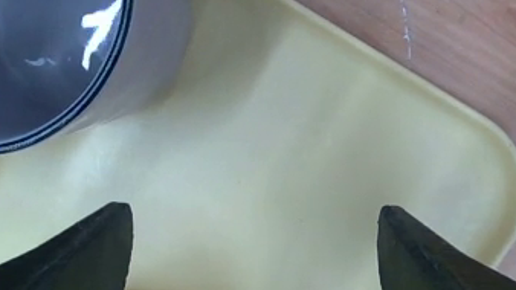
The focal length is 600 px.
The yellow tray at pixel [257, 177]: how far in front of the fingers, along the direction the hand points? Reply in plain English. Along the gripper's pointing direction, the yellow tray at pixel [257, 177] lies ahead of the fingertips by 63 mm.
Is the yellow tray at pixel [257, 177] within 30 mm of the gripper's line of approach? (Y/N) N
